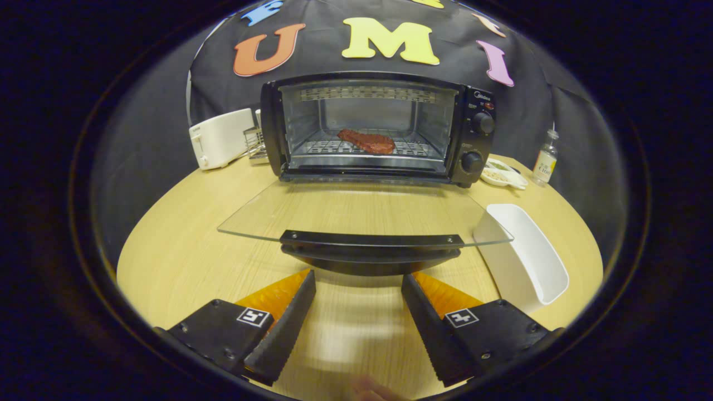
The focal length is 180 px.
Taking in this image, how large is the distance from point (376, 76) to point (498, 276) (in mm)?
306

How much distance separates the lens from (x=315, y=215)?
0.22 meters

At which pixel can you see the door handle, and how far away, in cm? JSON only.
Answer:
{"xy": [370, 254], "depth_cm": 11.5}

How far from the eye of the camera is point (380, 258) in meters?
0.11

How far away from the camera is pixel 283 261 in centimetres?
15.6

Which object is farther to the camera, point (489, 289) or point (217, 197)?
point (217, 197)

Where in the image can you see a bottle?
(545, 158)

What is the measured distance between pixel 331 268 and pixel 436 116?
316 mm

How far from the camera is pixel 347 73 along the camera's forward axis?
0.569ft

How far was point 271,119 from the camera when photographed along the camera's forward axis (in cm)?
20.5

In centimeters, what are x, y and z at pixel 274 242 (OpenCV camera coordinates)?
(-9.6, 4.8, 17.6)

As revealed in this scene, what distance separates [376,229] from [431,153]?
19.7 cm

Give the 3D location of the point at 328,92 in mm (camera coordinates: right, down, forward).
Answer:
(-60, -232, 261)

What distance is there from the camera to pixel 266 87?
0.563ft

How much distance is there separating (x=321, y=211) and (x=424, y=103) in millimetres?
348

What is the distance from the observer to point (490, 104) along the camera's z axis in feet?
0.54

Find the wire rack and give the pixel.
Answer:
[412, 149]

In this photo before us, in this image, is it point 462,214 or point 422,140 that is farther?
point 422,140

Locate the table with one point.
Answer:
(178, 262)

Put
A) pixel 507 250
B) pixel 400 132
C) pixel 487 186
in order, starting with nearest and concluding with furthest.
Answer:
pixel 507 250, pixel 487 186, pixel 400 132

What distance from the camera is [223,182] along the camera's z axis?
304 millimetres
